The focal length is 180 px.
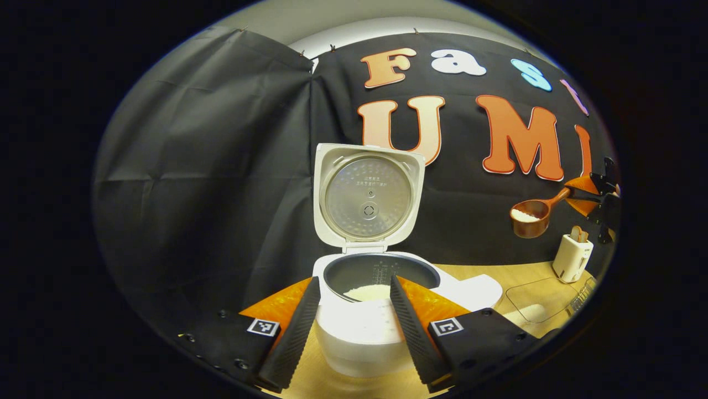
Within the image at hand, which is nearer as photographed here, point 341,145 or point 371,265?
point 341,145

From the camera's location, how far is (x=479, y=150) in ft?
1.462

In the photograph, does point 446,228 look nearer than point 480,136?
No

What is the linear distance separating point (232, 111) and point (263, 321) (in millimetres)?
706

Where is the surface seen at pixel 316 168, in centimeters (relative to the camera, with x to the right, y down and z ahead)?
(-7.4, -7.9, 33.4)

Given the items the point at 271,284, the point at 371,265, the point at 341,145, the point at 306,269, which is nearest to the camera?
the point at 341,145

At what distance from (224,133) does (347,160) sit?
18.41 inches

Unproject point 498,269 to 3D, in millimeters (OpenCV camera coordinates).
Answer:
(563, 290, 474)

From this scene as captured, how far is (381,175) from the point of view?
1.217 ft

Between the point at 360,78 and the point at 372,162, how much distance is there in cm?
64.7

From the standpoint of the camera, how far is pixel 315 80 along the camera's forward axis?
78.6 centimetres

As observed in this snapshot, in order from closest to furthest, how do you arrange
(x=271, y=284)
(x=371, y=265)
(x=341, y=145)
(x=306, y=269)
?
(x=341, y=145) → (x=371, y=265) → (x=271, y=284) → (x=306, y=269)

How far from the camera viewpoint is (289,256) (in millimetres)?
681

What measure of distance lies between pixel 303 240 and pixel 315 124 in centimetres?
62.7

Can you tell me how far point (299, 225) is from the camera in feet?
2.347

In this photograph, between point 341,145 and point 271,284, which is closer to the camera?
point 341,145

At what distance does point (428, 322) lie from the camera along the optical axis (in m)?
0.070

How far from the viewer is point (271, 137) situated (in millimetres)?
620

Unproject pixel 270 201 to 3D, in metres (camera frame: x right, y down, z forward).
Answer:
(-0.324, -0.011, 0.635)

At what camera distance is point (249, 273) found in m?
0.563

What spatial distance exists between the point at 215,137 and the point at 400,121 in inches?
25.81

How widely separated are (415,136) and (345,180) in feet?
1.238

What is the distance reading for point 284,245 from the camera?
26.25 inches
